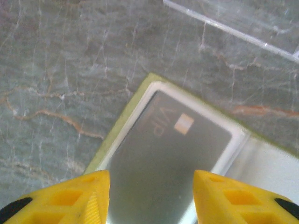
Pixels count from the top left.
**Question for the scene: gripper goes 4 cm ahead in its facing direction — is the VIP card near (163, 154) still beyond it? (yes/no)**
no

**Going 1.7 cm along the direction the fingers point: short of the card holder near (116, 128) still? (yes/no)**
yes

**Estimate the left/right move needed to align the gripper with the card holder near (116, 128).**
left by 2.4 cm

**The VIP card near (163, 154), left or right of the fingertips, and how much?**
right by 0.7 cm

